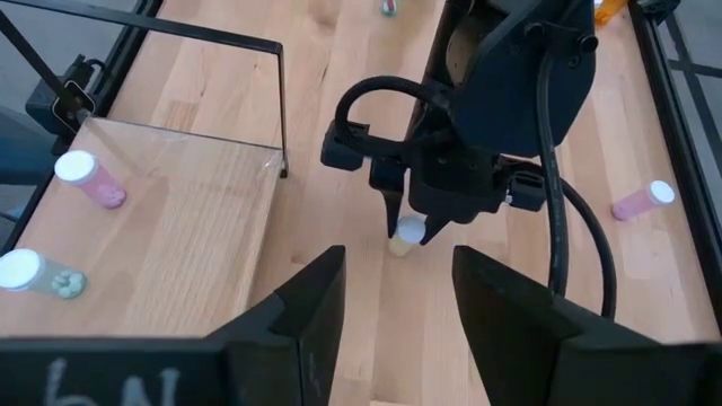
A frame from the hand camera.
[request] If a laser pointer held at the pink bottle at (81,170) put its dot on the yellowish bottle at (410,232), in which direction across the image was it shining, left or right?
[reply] right
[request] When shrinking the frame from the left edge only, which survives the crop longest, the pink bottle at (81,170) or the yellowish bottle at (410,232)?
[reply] the yellowish bottle
